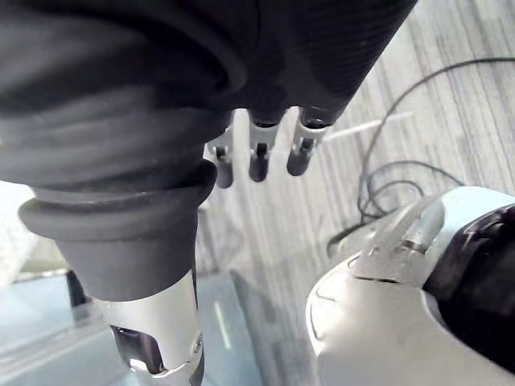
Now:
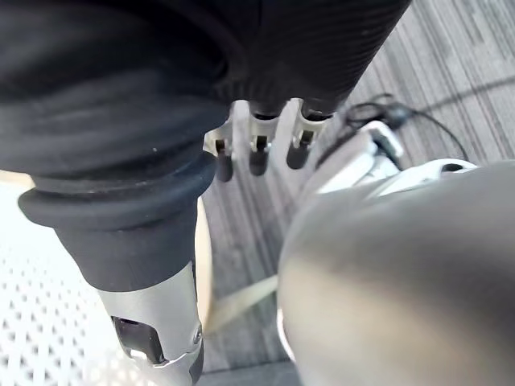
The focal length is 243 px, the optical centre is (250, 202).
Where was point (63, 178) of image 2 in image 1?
on the gripper
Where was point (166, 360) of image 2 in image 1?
on the gripper
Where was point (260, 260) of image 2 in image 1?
hidden
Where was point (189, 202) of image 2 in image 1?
on the gripper
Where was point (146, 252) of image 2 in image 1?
on the gripper
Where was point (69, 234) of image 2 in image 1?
on the gripper
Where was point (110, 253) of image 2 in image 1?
on the gripper
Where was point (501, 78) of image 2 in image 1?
out of view
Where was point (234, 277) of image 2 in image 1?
hidden
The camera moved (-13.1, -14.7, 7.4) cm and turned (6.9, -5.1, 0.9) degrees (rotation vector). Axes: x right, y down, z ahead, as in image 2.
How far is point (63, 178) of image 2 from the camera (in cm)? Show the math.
Match in image 1: it moves with the camera, so can't triangulate
Depth by eye ≈ 5.0 cm
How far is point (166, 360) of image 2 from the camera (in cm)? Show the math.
Match in image 1: it moves with the camera, so can't triangulate
Depth by eye ≈ 7.8 cm
